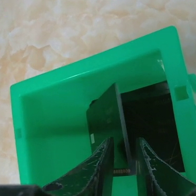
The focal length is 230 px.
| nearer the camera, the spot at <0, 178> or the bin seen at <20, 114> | the bin seen at <20, 114> |
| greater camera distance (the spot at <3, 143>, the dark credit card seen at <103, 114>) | the spot at <3, 143> |
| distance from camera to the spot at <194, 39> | 18.1 centimeters |
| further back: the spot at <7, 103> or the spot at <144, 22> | the spot at <7, 103> |
